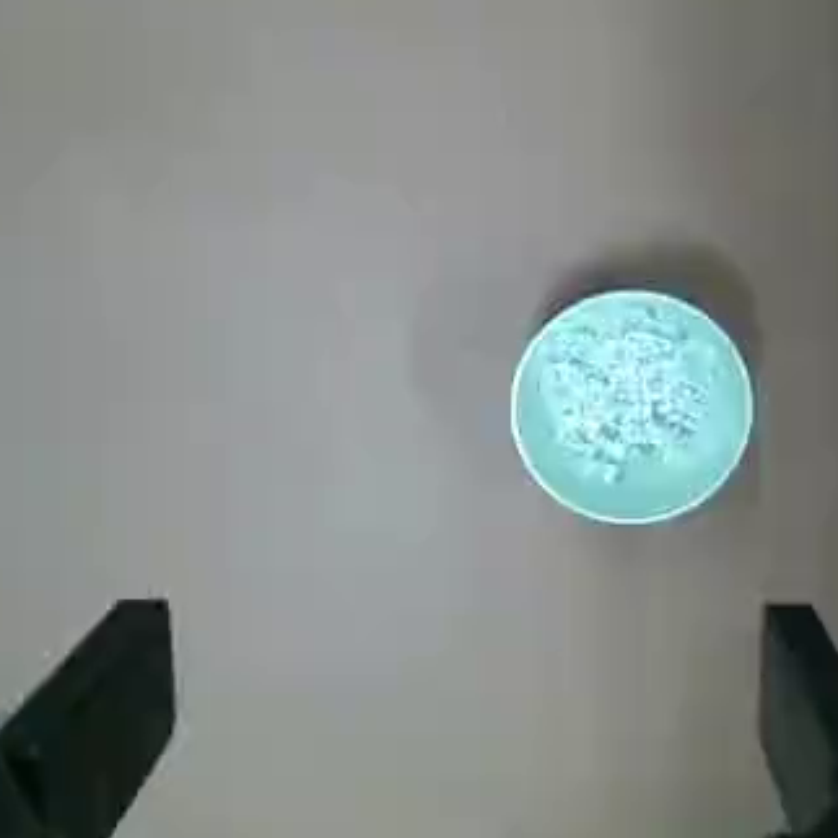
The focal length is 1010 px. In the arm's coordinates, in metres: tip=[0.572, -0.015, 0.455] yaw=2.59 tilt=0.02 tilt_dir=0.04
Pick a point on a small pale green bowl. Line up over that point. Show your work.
Small pale green bowl: at (657, 486)
Spot straight below the gripper: (536, 272)
Gap right in the picture ≈ 0.071 m
Gap up in the picture ≈ -0.123 m
Picture right, in the arm's axes = (cos(yaw), sin(yaw)) = (cos(2.59), sin(2.59)) = (-0.852, 0.524)
Picture up, in the arm's axes = (-sin(yaw), cos(yaw)) = (-0.524, -0.852)
Move = gap right × picture right + gap up × picture up = 0.071 × (-0.852, 0.524) + (-0.123) × (-0.524, -0.852) = (0.004, 0.142) m
Goal = tip + move = (0.572, -0.015) + (0.004, 0.142) = (0.576, 0.127) m
Length of the move = √(0.004² + 0.142²) = 0.142 m
Already lined up (within 0.02 m)? 0.142 ≥ 0.02, so no
